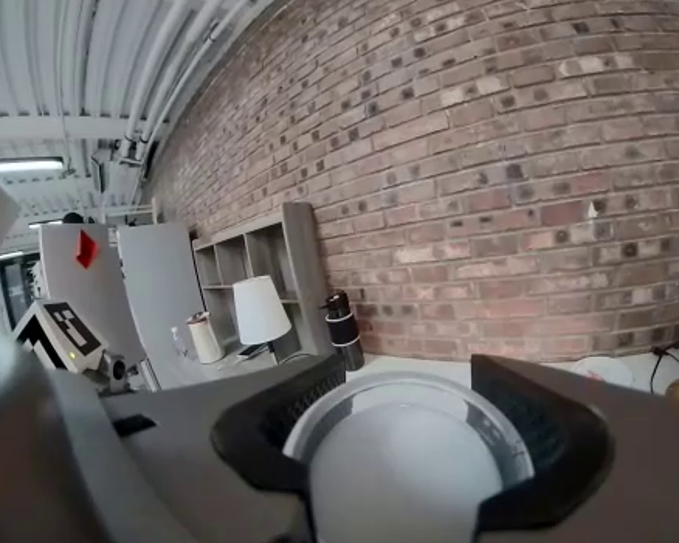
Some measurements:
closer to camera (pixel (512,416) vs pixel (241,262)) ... pixel (512,416)
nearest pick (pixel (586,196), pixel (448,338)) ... pixel (586,196)
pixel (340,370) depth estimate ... 4 inches
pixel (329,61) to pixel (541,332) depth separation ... 9 inches
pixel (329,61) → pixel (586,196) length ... 37 inches
